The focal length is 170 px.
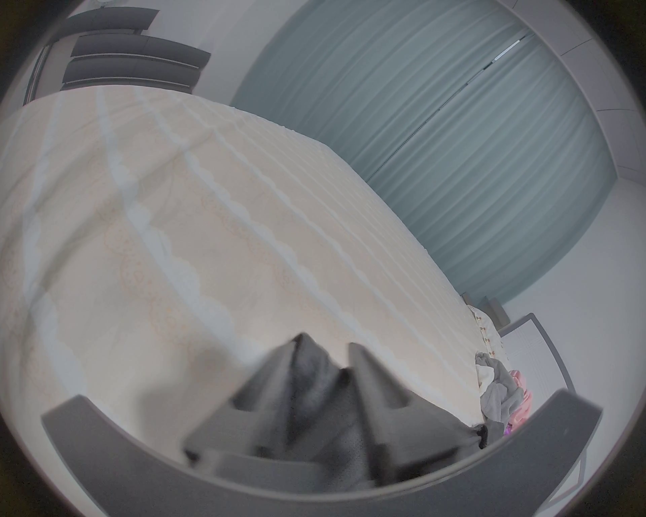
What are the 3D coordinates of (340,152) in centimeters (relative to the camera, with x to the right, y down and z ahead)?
(13.7, -80.1, 120.4)

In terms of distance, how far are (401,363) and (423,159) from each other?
1337 mm

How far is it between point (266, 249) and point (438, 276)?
2.832 ft

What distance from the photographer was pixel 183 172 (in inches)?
4.89

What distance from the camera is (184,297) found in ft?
0.257

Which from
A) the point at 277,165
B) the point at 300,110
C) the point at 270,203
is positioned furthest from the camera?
the point at 300,110

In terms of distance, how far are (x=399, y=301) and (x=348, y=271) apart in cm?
11.2

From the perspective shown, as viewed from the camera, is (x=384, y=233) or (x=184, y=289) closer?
(x=184, y=289)

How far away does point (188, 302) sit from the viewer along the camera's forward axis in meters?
0.079

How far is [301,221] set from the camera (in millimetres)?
205

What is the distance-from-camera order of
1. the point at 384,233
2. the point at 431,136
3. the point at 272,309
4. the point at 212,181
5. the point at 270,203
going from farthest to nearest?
1. the point at 431,136
2. the point at 384,233
3. the point at 270,203
4. the point at 212,181
5. the point at 272,309

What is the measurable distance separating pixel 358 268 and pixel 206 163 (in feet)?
0.719

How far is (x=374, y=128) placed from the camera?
105.5 centimetres

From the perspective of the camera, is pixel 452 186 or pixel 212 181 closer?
pixel 212 181

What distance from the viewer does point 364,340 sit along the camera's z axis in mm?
151

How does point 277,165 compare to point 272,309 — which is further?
point 277,165

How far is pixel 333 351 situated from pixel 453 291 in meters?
1.044

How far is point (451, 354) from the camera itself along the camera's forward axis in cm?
27.9

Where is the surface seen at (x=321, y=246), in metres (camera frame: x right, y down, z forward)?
(0.000, -0.013, 0.200)

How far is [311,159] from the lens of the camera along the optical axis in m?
0.459

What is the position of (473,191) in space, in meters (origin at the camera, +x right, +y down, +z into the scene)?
(1.092, -0.484, 0.963)

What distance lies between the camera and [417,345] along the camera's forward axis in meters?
0.209

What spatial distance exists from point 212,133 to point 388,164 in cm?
122.7
